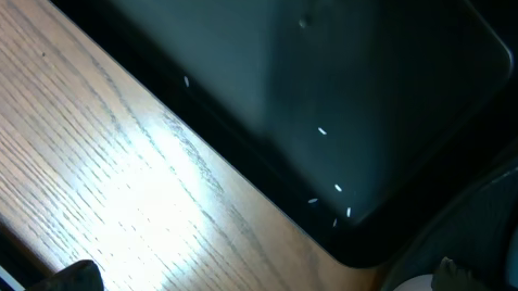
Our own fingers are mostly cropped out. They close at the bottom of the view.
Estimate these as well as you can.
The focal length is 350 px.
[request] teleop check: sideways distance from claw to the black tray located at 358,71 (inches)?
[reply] Relative to the jaws, the side-to-side position of the black tray located at 358,71 is 2.3 in to the right.
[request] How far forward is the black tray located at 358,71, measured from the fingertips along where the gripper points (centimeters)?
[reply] The forward offset of the black tray located at 358,71 from the gripper's fingertips along the tool axis is 16.0 cm.
